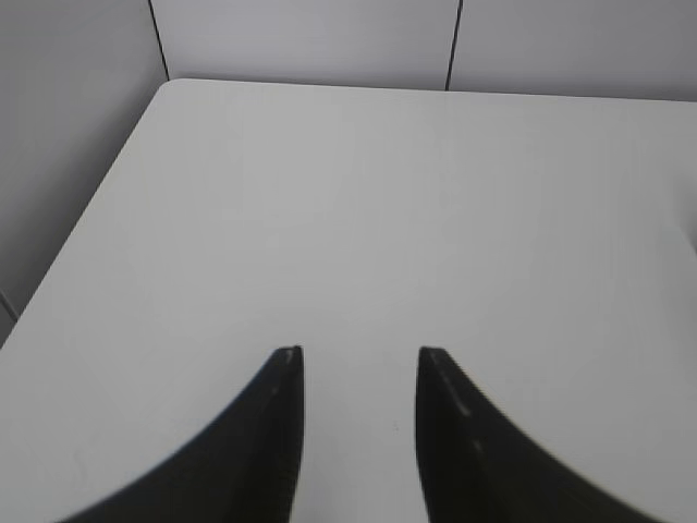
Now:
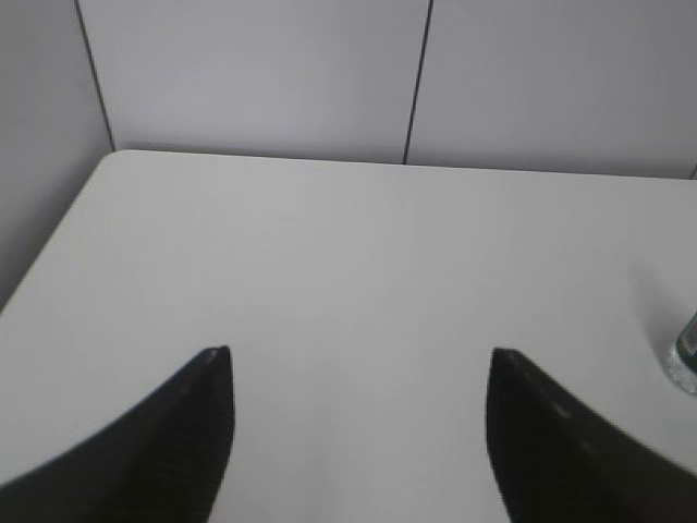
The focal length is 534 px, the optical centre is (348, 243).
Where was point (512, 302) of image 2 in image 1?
[554, 209]
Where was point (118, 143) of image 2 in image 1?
[171, 72]
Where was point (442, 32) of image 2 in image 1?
out of view
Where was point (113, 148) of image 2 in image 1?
[168, 77]
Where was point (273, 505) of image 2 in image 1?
[329, 367]
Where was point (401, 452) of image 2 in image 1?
[446, 330]
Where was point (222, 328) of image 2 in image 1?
[277, 228]
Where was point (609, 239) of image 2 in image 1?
[654, 154]
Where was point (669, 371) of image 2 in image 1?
out of view
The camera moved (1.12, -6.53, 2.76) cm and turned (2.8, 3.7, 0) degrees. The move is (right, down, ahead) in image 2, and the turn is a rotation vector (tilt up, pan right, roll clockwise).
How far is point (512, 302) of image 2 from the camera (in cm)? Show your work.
In image 1: (554, 209)
Lens distortion: small
Corrected for the turn = (554, 209) rotated by (-2.8, -3.7, 0) degrees = (515, 236)
Disparity in y = 236 - 302 = -66 px
Pixels from centre = 236 - 243 = -7 px
Depth = (focal length * move down - pixels from centre * move ahead) / disparity = (534 * (-6.53) - (-7) * 2.76) / (-66) = (-3487.02 - (-19.32)) / (-66) = -3467.7 / (-66) = 52.5 cm
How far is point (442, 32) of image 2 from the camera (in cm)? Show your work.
In image 1: out of view, so can't triangulate
Depth ~ 60.9 cm
